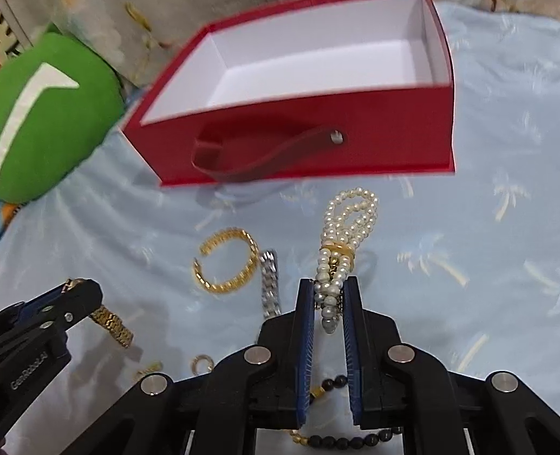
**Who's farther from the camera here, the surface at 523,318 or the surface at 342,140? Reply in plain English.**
The more distant is the surface at 342,140.

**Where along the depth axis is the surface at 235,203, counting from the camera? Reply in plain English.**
Around 0.325 meters.

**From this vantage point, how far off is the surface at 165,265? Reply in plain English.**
Maybe 0.300 meters.

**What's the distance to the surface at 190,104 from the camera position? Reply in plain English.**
Close to 0.430 meters.

